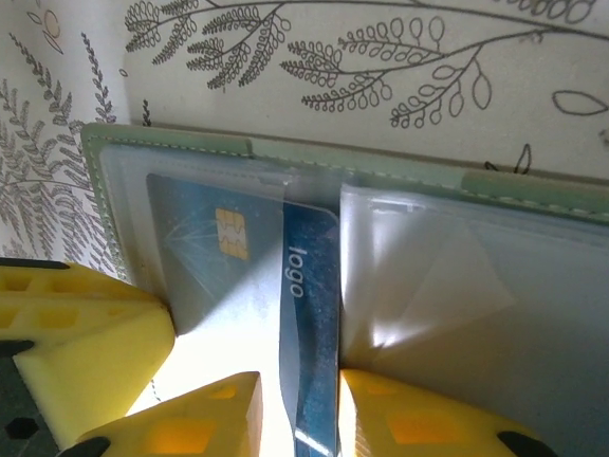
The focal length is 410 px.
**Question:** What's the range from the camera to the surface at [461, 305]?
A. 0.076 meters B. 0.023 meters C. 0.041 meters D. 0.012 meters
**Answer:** A.

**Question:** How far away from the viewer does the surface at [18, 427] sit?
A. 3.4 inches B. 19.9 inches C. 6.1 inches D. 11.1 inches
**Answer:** A.

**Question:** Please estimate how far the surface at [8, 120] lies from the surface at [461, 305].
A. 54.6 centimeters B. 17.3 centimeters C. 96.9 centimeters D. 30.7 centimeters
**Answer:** B.

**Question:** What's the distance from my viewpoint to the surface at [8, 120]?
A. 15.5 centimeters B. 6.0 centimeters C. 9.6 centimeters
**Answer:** A.

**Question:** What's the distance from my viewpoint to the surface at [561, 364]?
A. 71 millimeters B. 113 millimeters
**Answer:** A.

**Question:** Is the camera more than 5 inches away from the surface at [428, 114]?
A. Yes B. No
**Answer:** B.

